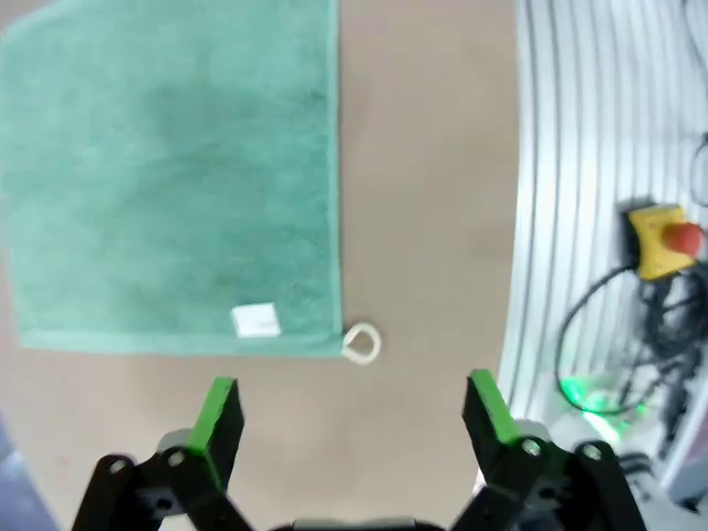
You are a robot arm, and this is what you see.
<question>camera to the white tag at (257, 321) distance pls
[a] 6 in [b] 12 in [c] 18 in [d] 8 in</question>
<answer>b</answer>
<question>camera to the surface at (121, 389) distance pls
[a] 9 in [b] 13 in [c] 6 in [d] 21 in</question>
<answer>b</answer>
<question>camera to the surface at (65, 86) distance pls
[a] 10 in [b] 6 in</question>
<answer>a</answer>
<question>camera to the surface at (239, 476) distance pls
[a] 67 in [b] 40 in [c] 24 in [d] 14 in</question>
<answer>d</answer>
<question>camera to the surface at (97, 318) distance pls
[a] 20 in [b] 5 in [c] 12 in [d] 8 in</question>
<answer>c</answer>
